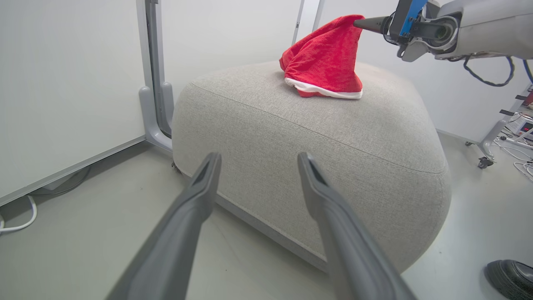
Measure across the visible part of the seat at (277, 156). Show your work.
True span ≈ 54.1 cm
Edges: (172, 146), (449, 174)
Span in the image = √((449 - 172)² + (174 - 146)²) = 278 px
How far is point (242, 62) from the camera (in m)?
1.020
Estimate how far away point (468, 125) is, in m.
1.222
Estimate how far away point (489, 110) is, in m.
1.125
